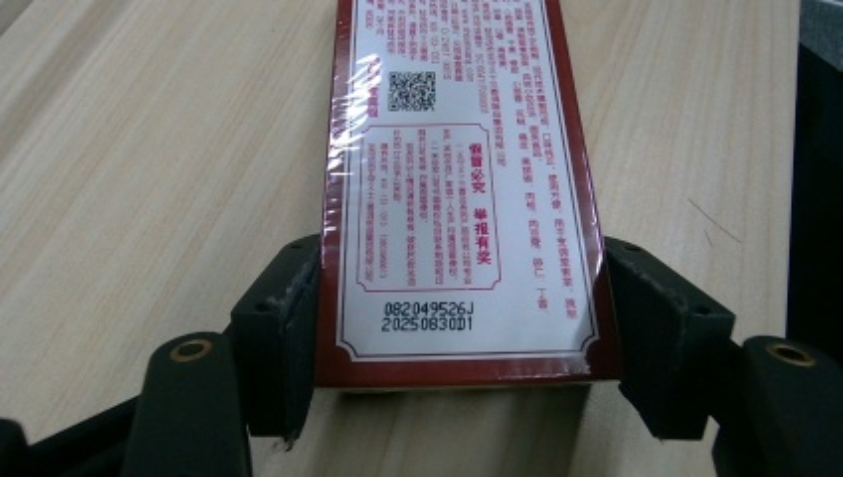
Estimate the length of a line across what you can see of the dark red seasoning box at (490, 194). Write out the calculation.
Actual size ≈ 5.5 cm
Opposite edges: (325, 194), (593, 194)
Size in the image = 593 − 325 = 268 px
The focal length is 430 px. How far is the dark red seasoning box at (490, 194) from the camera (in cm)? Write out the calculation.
Distance from the camera = focal length × actual size / size in the image = 430 × 5.5 / 268 = 8.8 cm
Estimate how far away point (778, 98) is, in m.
0.131
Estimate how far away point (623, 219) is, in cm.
11.8
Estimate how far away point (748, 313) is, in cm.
11.0
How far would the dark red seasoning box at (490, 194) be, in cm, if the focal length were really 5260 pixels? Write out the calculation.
Distance from the camera = focal length × actual size / size in the image = 5260 × 5.5 / 268 = 107.9 cm
